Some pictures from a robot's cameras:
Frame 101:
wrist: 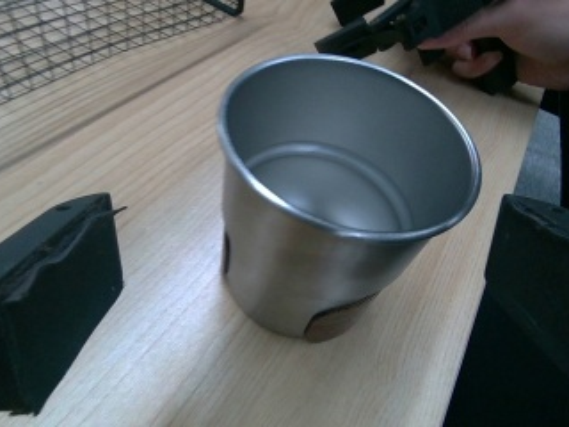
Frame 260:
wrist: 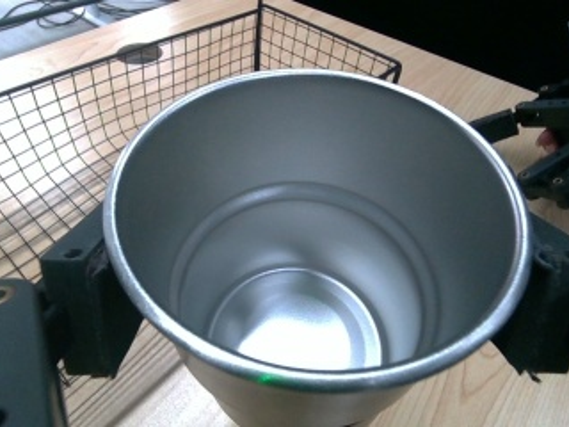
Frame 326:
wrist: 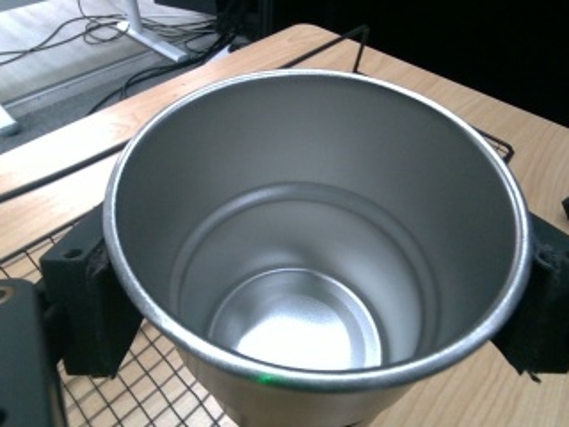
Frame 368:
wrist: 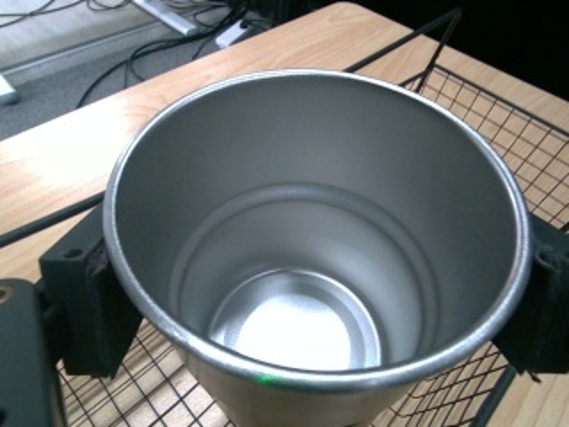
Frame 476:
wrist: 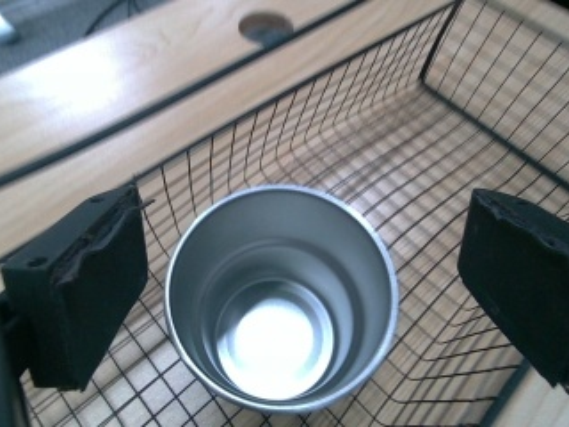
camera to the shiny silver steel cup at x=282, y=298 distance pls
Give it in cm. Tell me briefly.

20.3 cm, roughly.

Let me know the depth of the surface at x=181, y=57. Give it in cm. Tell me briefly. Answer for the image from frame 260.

That's 41.7 cm.

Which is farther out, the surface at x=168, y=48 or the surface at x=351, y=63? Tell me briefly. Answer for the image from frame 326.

the surface at x=168, y=48

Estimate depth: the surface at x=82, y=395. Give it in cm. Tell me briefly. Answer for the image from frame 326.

22.1 cm, roughly.

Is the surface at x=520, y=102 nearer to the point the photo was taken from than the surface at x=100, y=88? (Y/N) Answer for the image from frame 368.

Y

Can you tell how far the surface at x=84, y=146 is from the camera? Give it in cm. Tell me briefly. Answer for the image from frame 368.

That's 30.9 cm.

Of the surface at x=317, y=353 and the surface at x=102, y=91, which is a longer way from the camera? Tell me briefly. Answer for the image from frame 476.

Farther: the surface at x=102, y=91

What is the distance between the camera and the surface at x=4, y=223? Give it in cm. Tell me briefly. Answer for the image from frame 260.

Looks like 25.3 cm.

